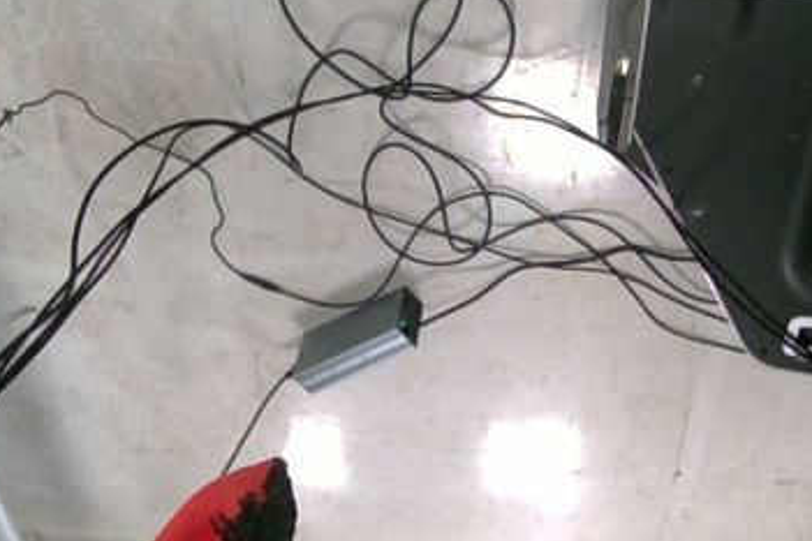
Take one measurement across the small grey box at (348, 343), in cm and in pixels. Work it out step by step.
Actual size ≈ 21.8 cm
Endpoints: (294, 368), (423, 309)
Apparent size = √((423 - 294)² + (368 - 309)²) = 142 px
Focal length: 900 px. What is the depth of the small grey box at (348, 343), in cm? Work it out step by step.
Distance from the camera = focal length · actual size / apparent size = 900 · 21.8 / 142 = 138.2 cm
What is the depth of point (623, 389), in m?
1.53
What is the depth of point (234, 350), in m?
1.50
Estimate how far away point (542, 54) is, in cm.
114.9
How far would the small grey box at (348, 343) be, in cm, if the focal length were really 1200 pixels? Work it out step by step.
Distance from the camera = focal length · actual size / apparent size = 1200 · 21.8 / 142 = 184.2 cm
